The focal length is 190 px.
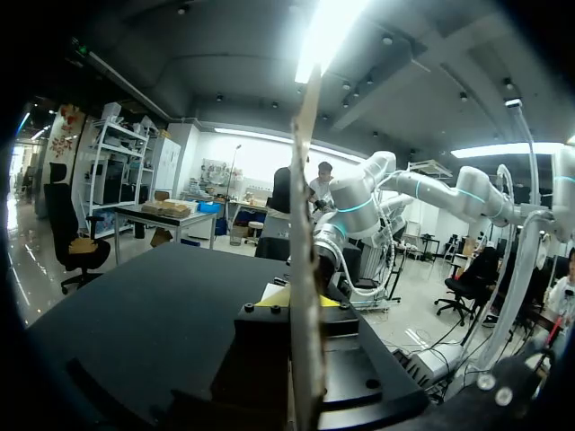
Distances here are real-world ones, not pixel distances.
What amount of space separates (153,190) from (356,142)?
4943 millimetres

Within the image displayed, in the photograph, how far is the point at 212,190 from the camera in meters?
4.414

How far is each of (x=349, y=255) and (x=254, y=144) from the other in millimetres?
4294

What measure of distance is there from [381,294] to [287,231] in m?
1.184

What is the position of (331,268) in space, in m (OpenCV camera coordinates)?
(0.065, 0.086, 0.341)

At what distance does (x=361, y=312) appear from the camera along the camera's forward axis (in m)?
1.767

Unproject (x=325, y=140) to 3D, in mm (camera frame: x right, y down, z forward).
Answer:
(747, -2056, 4424)

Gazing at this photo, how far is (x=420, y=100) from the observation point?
234.1 cm

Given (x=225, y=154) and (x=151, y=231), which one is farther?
(x=225, y=154)

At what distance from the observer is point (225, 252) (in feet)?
2.442

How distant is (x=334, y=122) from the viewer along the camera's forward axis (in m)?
4.007

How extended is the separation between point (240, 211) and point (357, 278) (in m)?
3.602

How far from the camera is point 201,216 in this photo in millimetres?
1603

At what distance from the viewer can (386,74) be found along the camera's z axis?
1828mm

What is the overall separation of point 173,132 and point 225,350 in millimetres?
4929

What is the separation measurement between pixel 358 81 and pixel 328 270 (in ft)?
11.594

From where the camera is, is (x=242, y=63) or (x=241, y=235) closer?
(x=242, y=63)

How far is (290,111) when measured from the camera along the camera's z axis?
4167 mm

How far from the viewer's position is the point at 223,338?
27.7cm

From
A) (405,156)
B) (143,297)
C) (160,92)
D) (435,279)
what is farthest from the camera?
(405,156)

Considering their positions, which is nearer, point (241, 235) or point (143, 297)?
point (143, 297)

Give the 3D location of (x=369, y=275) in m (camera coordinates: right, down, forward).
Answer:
(0.815, 0.590, 1.928)

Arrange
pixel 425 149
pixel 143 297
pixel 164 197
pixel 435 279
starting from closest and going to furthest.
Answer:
pixel 143 297, pixel 164 197, pixel 435 279, pixel 425 149
